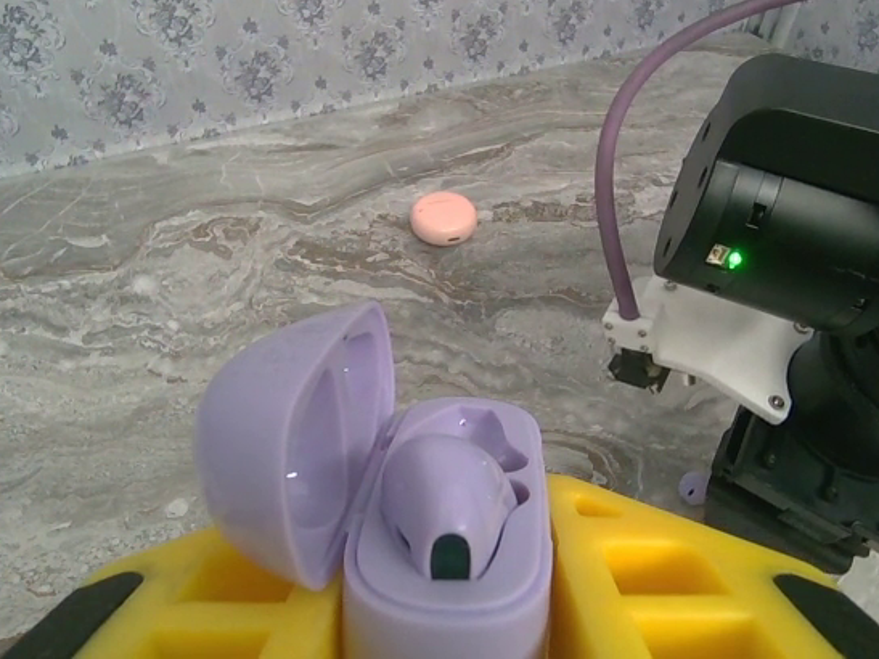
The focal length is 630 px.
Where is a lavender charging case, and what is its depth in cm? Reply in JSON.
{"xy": [426, 499], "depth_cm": 5.9}
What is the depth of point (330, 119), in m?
0.586
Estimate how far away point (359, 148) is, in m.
0.553
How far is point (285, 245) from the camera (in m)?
0.458
